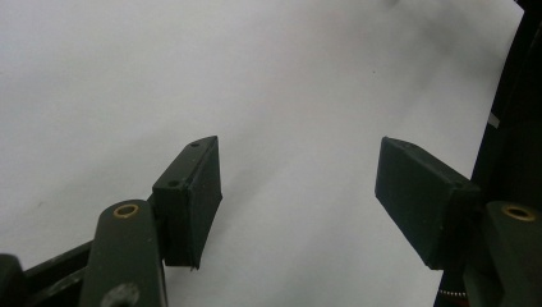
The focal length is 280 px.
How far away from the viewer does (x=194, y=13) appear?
18.5cm

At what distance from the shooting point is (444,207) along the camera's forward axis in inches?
2.77

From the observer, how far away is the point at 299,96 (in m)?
0.19

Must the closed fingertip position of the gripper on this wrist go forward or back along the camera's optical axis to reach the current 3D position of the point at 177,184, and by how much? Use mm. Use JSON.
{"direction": "back", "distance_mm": 41}

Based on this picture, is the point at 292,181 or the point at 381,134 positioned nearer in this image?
the point at 292,181

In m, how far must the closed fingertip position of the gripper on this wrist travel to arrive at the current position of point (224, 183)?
0.05

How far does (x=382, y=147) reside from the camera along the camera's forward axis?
4.12 inches

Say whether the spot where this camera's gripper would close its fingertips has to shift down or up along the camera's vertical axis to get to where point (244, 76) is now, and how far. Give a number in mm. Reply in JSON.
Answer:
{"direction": "up", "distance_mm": 52}

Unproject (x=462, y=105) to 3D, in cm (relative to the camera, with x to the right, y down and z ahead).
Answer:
(17.9, -4.5, 25.8)

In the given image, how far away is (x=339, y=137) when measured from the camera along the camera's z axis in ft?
0.62

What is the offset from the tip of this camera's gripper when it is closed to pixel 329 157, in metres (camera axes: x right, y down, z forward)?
(0.027, 0.001, 0.067)

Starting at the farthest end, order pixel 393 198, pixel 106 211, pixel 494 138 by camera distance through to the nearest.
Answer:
pixel 494 138, pixel 393 198, pixel 106 211

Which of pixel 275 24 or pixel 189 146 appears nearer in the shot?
pixel 189 146

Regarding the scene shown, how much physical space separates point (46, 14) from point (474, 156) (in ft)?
1.03

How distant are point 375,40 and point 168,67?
18.4cm

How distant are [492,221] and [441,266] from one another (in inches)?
0.82

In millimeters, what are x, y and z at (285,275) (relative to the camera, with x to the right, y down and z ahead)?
(7, 62, 140)

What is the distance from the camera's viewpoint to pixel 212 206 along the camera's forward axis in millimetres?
94

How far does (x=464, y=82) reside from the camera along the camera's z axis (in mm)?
275

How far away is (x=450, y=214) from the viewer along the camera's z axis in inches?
2.76

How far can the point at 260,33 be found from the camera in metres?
0.20

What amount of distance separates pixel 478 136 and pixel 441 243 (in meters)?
0.23

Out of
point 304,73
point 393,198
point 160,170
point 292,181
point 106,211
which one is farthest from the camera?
point 304,73

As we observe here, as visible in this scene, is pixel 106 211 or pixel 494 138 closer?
pixel 106 211

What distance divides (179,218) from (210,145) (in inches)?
1.24

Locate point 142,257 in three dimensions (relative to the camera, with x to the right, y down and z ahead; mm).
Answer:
(-25, 20, 53)

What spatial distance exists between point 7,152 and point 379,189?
15.6cm
